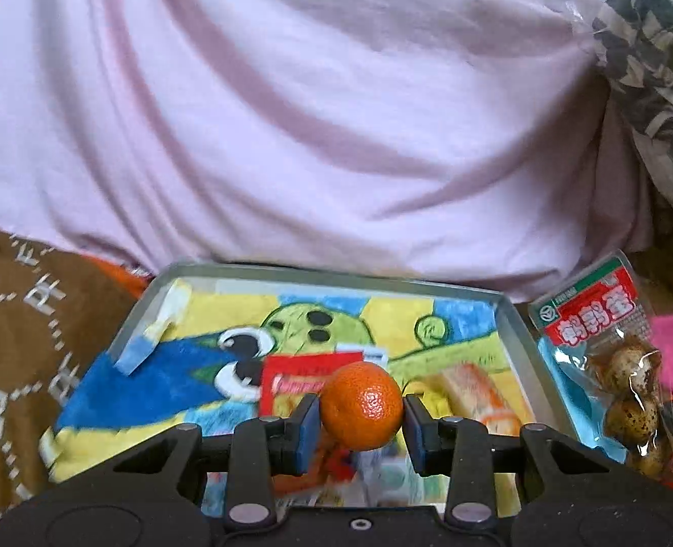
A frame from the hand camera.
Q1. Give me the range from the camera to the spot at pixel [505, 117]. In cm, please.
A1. 35.9 cm

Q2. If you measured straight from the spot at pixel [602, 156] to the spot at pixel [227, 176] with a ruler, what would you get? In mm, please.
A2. 459 mm

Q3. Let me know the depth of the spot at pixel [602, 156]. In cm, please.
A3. 40.1 cm

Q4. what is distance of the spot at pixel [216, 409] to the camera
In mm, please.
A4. 249 mm

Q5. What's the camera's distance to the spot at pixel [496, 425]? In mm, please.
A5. 224 mm

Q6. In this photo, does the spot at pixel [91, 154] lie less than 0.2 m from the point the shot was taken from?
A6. no

